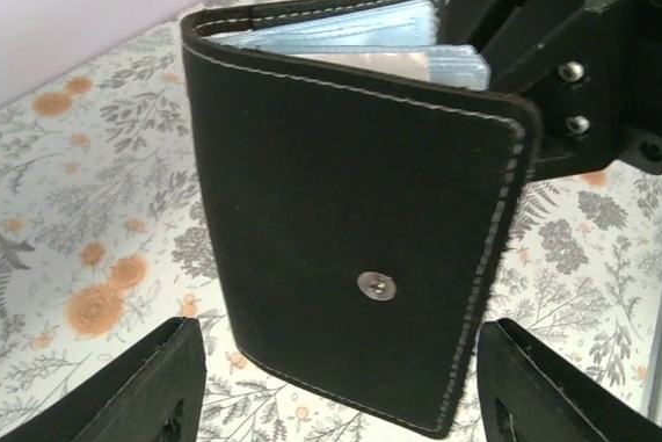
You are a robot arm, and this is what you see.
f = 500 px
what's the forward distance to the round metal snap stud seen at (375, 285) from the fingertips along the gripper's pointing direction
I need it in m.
0.020

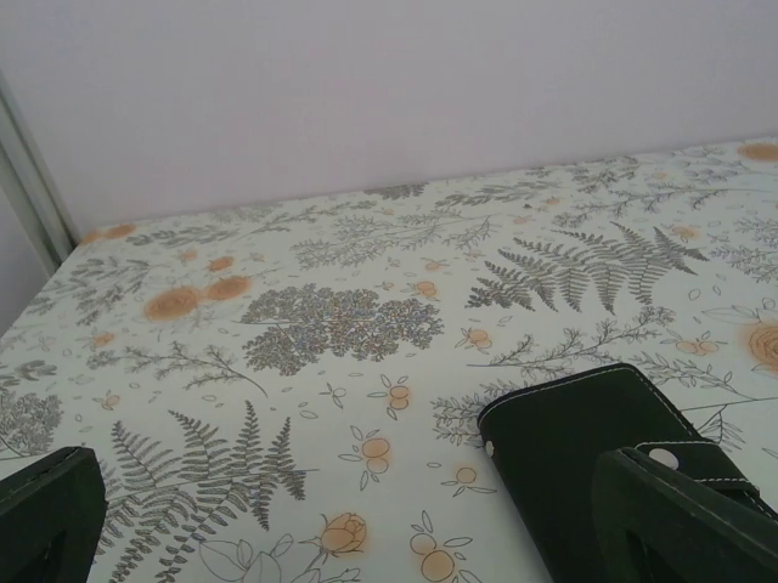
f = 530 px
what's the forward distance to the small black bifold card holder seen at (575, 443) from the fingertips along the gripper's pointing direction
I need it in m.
0.093

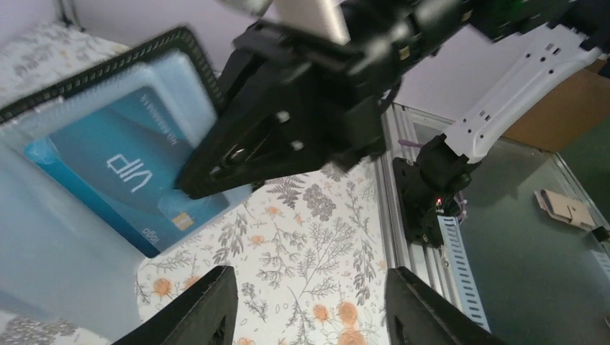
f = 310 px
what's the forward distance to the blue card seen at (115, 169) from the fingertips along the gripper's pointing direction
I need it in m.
0.055

